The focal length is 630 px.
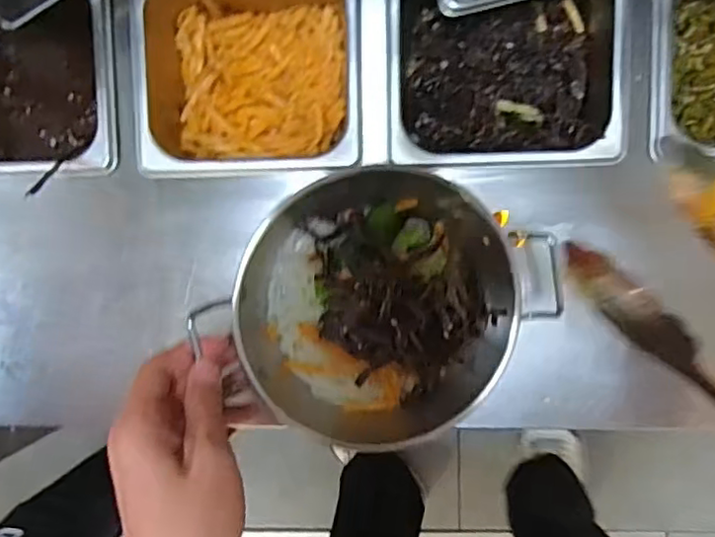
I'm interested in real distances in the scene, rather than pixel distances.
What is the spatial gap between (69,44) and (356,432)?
41.2 centimetres

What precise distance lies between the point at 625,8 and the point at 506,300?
0.752 feet

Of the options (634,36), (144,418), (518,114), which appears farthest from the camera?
(518,114)

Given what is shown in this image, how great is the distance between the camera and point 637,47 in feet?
1.554

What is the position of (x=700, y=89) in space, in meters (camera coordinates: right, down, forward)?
(0.282, -0.146, 0.538)

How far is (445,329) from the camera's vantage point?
17.15 inches

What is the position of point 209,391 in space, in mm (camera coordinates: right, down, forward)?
(-88, 74, 369)

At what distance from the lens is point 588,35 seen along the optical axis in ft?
1.672

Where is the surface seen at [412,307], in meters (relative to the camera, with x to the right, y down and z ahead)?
(0.036, 0.027, 0.423)

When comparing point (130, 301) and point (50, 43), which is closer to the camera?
point (130, 301)

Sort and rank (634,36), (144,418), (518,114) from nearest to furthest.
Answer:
(144,418)
(634,36)
(518,114)

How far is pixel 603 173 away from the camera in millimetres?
482

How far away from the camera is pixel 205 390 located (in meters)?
0.367

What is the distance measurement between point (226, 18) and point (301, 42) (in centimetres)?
6.8

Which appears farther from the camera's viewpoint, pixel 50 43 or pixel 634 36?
pixel 50 43

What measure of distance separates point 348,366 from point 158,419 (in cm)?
14.5

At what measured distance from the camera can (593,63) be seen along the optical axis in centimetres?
50.8

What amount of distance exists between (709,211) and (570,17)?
252 millimetres

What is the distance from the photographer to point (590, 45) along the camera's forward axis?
51.0cm

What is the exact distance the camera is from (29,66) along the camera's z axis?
54.8 cm

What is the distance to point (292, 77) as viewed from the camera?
52.7 centimetres

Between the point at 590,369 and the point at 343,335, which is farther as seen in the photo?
the point at 590,369

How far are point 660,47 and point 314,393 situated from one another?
350 millimetres
